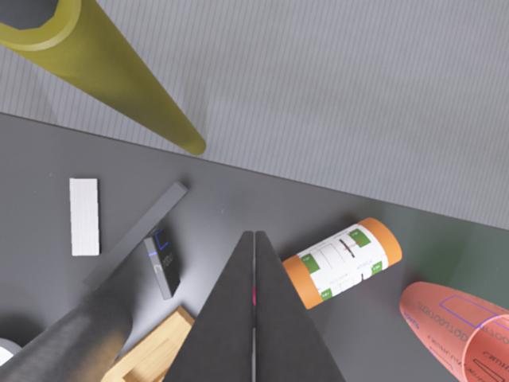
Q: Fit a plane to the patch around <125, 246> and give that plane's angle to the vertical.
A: 90 degrees
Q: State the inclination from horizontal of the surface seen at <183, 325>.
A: 1 degree
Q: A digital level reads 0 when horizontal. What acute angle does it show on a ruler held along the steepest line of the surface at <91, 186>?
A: 0 degrees
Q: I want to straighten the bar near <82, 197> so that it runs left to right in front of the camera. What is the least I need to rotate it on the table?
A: 89 degrees
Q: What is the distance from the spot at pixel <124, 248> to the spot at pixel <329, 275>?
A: 18.9 cm
